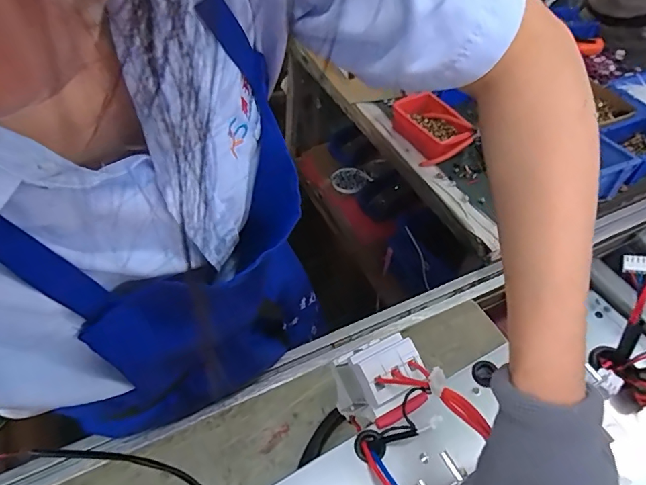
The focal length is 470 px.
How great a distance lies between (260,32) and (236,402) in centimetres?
46.0

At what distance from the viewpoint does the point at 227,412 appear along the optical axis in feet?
1.933

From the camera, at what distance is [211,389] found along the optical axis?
21.73 inches

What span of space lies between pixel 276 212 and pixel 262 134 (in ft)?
0.172

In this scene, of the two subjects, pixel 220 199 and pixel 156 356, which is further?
pixel 156 356

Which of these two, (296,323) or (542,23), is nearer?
(542,23)

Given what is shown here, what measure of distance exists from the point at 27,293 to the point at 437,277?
833 millimetres

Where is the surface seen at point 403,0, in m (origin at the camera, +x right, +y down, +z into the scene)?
(0.047, -0.140, 0.272)

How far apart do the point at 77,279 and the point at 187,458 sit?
1.285 ft

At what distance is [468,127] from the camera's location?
35.16 inches

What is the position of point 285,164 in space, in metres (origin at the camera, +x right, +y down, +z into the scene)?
(-0.025, -0.051, 0.307)

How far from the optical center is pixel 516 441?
252 millimetres

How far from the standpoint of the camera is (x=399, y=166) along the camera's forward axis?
0.904m

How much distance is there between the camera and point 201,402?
56.9 cm

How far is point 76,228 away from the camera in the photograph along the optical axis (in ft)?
0.717

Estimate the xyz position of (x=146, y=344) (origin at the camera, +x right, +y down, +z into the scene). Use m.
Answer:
(-0.112, 0.065, 0.298)

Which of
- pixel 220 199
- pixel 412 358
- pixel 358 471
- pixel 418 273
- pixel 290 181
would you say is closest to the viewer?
pixel 220 199

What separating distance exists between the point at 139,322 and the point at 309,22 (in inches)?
8.34

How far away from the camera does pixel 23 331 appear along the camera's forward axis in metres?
0.219

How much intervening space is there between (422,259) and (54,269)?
2.767 feet

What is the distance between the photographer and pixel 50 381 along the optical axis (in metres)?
0.248

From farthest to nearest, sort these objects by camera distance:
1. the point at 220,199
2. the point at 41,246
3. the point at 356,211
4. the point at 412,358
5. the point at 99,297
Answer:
the point at 356,211 → the point at 412,358 → the point at 220,199 → the point at 99,297 → the point at 41,246
